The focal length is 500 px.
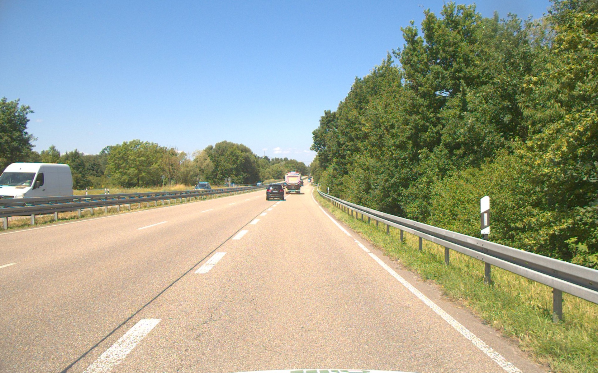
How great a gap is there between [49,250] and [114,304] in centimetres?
672

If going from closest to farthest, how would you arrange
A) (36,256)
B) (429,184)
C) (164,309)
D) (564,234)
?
(164,309), (564,234), (36,256), (429,184)

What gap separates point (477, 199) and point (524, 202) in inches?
148

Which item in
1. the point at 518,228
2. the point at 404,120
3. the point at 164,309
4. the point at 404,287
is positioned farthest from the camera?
the point at 404,120

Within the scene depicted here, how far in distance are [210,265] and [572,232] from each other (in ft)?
22.1

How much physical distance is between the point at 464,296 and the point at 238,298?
10.2 feet

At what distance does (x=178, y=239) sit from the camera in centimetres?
1448

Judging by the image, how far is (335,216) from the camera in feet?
84.1

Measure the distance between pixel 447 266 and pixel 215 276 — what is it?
3958 millimetres

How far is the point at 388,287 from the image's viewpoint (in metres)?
7.77

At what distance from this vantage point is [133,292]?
7.41 m

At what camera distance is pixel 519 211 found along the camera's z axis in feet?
35.1

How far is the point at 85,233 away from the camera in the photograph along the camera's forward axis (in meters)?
16.3

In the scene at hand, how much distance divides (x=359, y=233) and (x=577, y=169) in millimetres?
9067

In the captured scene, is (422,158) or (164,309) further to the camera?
(422,158)

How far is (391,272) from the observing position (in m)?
9.27

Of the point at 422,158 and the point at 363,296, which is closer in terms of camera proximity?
the point at 363,296

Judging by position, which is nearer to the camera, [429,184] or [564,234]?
[564,234]

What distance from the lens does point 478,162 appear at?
675 inches

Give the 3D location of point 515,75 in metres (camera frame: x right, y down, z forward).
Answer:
(6.47, -3.15, 15.36)

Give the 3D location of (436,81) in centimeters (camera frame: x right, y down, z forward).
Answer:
(573, -420, 2173)

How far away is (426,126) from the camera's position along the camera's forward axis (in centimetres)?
2144

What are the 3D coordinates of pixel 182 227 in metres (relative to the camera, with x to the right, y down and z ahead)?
(-4.45, 1.56, 18.54)
